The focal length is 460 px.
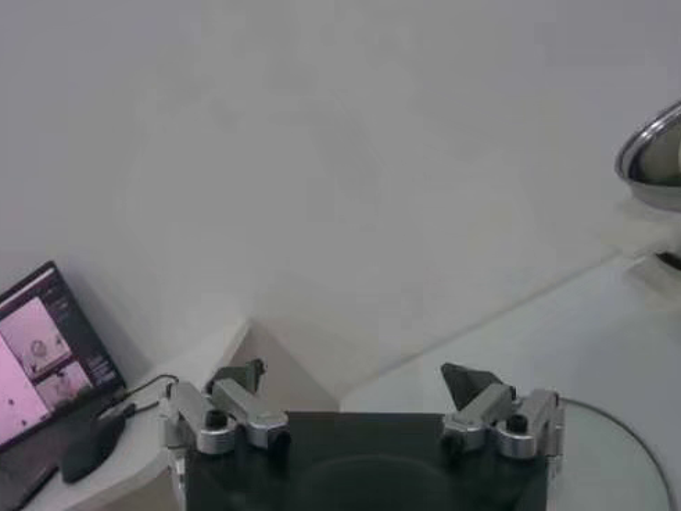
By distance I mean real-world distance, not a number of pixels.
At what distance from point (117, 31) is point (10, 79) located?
0.633 ft

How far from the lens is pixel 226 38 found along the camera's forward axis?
640mm

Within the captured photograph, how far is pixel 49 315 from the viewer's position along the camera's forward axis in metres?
0.77

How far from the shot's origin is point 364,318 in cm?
75.0

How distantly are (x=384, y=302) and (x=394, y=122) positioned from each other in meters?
0.28

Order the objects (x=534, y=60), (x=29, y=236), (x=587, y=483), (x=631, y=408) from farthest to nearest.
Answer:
(x=29, y=236) → (x=534, y=60) → (x=631, y=408) → (x=587, y=483)

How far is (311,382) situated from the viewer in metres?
0.80

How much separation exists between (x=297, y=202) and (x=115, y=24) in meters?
0.36

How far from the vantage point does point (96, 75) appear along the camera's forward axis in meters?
0.67

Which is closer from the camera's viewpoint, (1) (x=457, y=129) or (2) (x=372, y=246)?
(1) (x=457, y=129)

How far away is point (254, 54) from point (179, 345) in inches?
19.39

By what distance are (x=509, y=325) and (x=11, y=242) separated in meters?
0.83

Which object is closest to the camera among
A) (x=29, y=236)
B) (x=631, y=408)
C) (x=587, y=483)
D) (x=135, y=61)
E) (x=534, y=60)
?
(x=587, y=483)

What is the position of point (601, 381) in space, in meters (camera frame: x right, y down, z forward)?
(0.285, 0.137, 0.497)

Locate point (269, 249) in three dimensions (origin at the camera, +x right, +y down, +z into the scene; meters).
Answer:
(-0.113, -0.010, 0.729)

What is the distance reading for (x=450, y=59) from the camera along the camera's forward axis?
62.2cm

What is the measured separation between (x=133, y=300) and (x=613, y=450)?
0.71 meters

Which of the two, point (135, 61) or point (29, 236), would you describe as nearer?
point (135, 61)

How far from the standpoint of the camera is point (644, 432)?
1.375ft

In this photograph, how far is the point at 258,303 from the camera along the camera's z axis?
76.0 centimetres

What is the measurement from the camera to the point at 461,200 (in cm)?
67.9

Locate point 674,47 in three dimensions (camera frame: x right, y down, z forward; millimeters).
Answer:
(433, -268, 590)

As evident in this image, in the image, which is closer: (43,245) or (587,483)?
(587,483)
